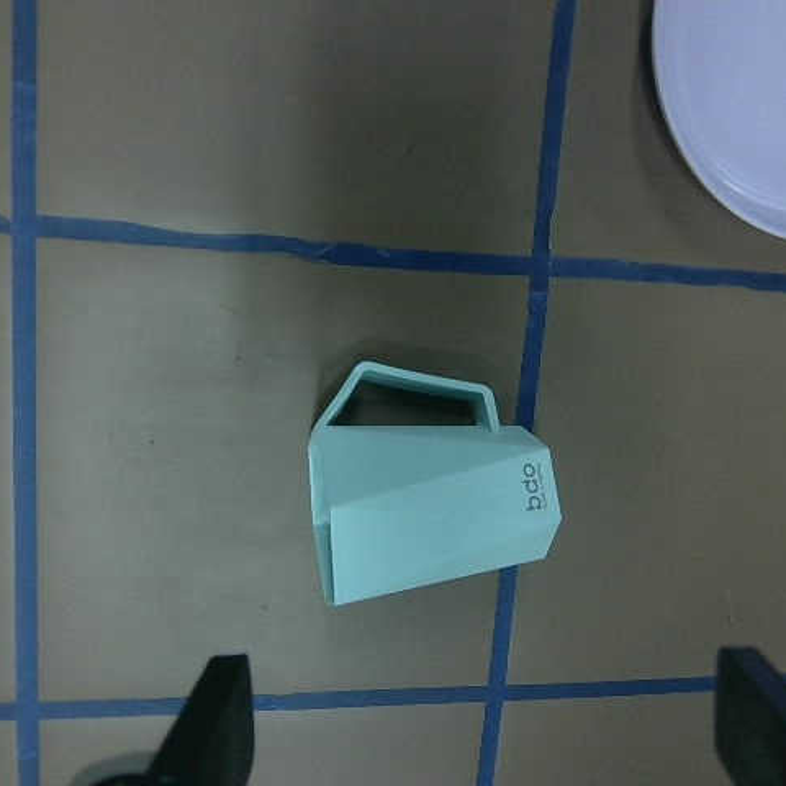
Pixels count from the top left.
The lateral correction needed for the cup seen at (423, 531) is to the left.
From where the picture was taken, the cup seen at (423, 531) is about 31.7 cm away.
